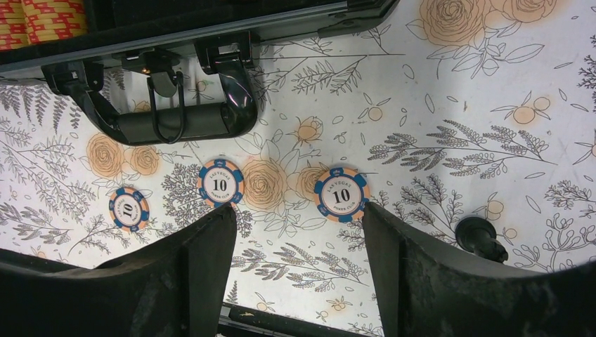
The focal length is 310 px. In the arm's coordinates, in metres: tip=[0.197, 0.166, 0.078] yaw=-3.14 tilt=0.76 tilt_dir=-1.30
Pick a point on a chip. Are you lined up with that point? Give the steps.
Chip: pixel (129, 206)
Going straight down, the gripper lands at: (325, 183)
Offset right in the image ~ -0.171 m
Offset up in the image ~ -0.028 m
Image right, in the arm's axes = (cos(yaw), sin(yaw)) = (cos(-3.14), sin(-3.14)) = (-1.000, -0.002)
Image up, in the arm's axes = (-sin(yaw), cos(yaw)) = (0.002, -1.000)
Move = offset right * image right + offset up * image up = -0.171 * (-1.000, -0.002) + (-0.028) * (0.002, -1.000) = (0.171, 0.028) m
New position = tip + move = (0.197, 0.166) + (0.171, 0.028) = (0.368, 0.194) m
Length of the move = sqrt(0.171**2 + 0.028**2) = 0.173 m
Lined up (within 0.02 m)? 0.173 >= 0.02, so no
